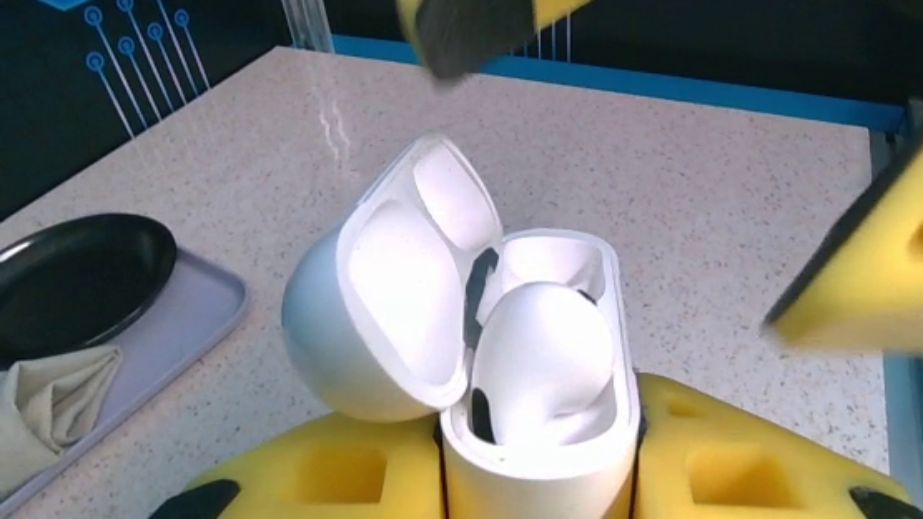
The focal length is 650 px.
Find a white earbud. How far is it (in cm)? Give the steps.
Pixel: (544, 350)
Opposite edges: (473, 364), (612, 364)
Apparent size = 612 - 473 = 139 px
Real size ≈ 1.5 cm
Distance = focal length * real size / apparent size = 650 * 1.5 / 139 = 7.0 cm
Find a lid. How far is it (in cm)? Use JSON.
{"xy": [411, 242], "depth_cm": 7.5}
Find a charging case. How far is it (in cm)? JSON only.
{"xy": [389, 300], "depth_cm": 6.5}
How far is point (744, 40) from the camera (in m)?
0.680
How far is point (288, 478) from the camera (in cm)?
6.2
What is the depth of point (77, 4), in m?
0.594
